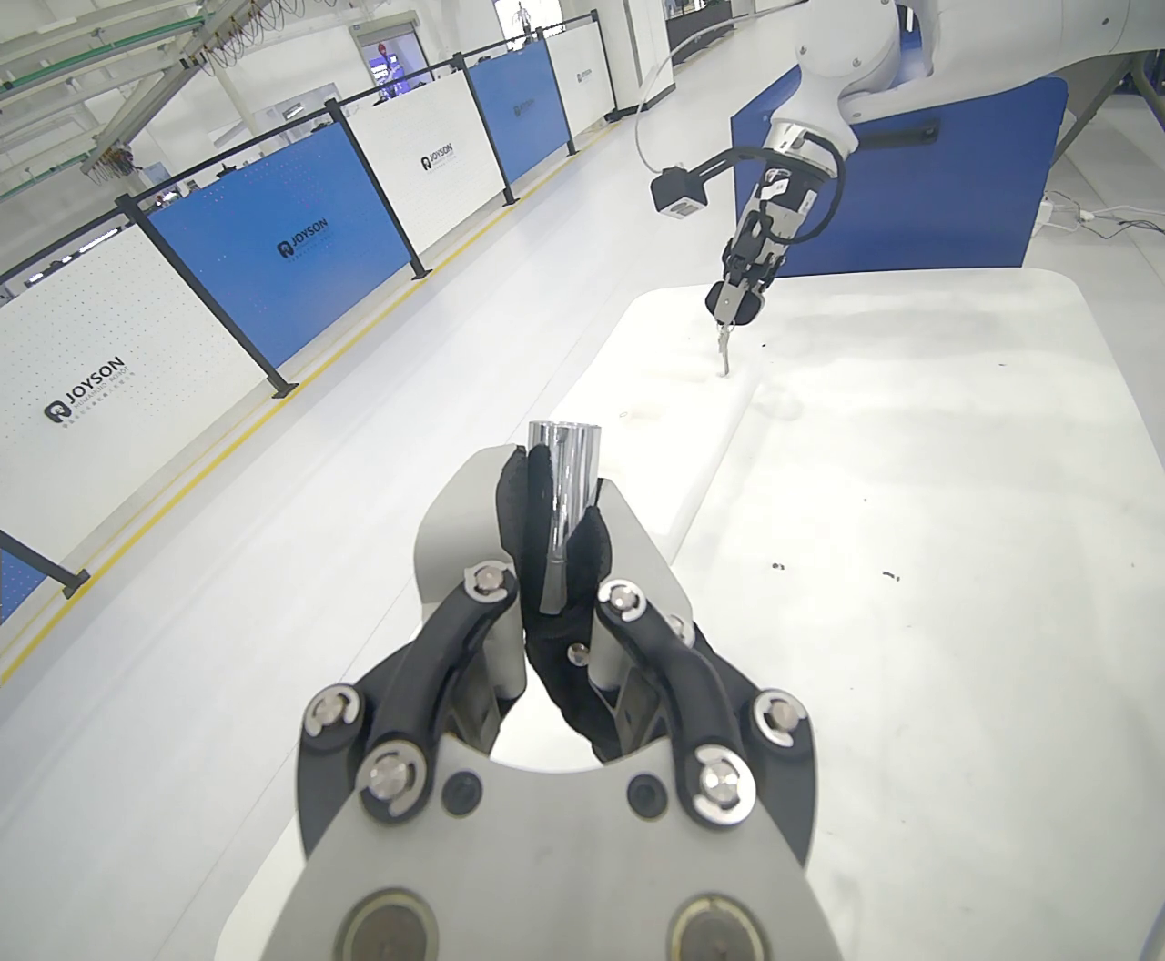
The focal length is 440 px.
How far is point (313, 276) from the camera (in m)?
2.737
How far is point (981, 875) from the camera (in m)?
0.206
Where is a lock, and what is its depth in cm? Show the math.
Position in the image: (566, 444)
Opposite edges: (553, 614), (565, 421)
Size in the image = sqrt((565 - 553)**2 + (614 - 421)**2) = 193 px
Real size ~ 5.2 cm
Depth = focal length * real size / size in the image = 440 * 5.2 / 193 = 11.9 cm
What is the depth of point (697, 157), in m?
3.255
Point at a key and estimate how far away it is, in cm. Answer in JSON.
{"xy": [724, 351], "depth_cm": 50.1}
